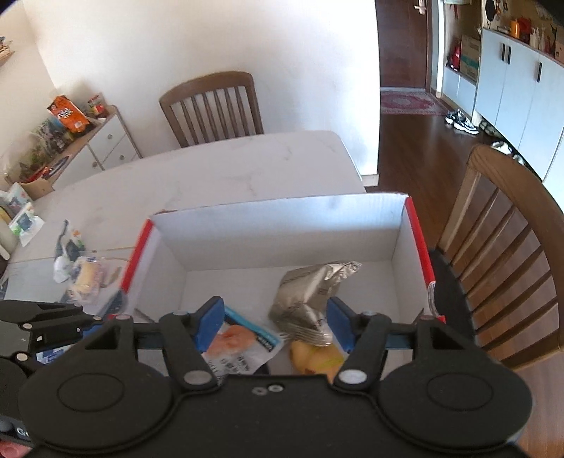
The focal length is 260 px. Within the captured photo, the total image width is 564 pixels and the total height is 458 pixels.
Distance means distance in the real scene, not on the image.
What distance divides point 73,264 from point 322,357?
1.505 feet

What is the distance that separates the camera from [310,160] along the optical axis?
46.0 cm

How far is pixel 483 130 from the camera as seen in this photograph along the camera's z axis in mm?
1631

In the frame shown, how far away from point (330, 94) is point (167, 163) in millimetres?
844

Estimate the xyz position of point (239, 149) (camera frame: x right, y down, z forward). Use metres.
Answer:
(-0.078, -0.193, 0.527)

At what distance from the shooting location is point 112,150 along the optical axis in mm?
1050

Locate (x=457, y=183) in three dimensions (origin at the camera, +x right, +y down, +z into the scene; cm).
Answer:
(116.2, -37.1, 136.3)

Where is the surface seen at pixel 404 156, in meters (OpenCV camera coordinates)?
(0.883, -0.581, 1.592)

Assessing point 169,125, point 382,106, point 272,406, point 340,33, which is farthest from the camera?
point 382,106

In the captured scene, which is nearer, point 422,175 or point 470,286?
point 470,286

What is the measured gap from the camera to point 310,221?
0.859 ft

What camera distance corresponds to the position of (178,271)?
32.3 cm

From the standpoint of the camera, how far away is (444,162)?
1501mm

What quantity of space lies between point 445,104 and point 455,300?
8.164ft

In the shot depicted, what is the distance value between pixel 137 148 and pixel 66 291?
1133 millimetres

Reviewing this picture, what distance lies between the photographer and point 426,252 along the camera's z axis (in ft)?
0.601

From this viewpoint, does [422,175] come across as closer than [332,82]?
No

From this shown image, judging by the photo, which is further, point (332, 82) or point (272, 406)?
point (332, 82)

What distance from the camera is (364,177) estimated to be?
4.623ft

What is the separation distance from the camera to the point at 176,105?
1044 millimetres

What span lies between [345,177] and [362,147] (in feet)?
3.181

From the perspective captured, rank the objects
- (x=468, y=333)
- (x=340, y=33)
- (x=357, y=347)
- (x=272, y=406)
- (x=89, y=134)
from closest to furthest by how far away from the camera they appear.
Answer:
(x=272, y=406) → (x=357, y=347) → (x=468, y=333) → (x=340, y=33) → (x=89, y=134)

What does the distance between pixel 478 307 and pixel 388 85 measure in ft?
8.720
